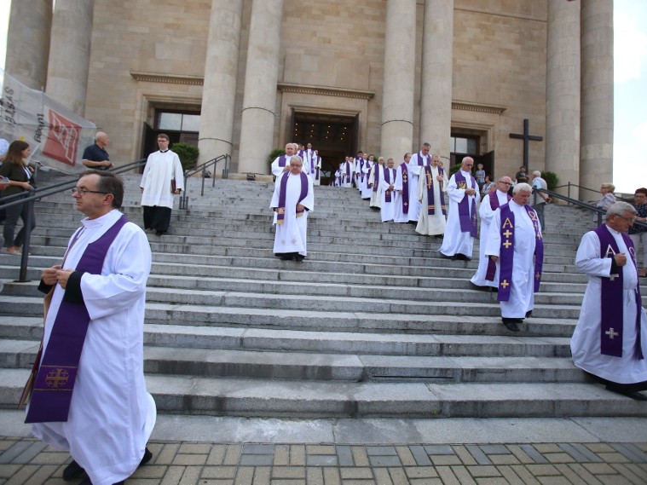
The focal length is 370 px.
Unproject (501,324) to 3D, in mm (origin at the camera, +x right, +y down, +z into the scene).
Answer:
(2420, 1112, 5098)

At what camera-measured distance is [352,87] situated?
18740mm

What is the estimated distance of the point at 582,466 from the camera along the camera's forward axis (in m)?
2.83

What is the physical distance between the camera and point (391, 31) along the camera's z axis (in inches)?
637

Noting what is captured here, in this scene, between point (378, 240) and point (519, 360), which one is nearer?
point (519, 360)

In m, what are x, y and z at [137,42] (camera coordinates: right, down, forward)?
(-8.92, -9.62, 17.95)

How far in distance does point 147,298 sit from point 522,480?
4545 mm

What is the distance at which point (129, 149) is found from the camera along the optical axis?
17764mm

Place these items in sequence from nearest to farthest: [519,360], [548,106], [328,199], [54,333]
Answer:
[54,333] → [519,360] → [328,199] → [548,106]

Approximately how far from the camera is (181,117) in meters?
19.1

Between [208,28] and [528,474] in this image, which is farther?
[208,28]

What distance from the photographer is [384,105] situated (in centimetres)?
1634

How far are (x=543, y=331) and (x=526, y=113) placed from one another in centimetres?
1838

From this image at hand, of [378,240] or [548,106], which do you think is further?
[548,106]

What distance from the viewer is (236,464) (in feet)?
8.65

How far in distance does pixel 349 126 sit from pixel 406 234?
1291cm

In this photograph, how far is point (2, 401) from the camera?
3.23 meters

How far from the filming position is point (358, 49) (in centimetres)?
1902

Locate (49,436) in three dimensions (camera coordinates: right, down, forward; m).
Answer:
(-1.78, 1.26, 2.42)

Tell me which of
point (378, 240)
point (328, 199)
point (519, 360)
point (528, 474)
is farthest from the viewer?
point (328, 199)

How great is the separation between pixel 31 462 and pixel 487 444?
11.1 feet

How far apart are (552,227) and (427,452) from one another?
1070 cm

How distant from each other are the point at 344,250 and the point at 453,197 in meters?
2.53
